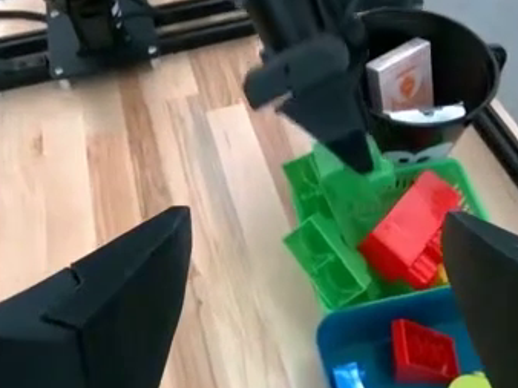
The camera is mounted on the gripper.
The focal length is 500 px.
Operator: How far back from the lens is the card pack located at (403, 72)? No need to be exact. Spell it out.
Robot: Nineteen inches
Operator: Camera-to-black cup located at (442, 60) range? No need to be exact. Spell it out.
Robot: Nineteen inches
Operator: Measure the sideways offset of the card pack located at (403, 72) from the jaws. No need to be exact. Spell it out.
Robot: Five inches to the right
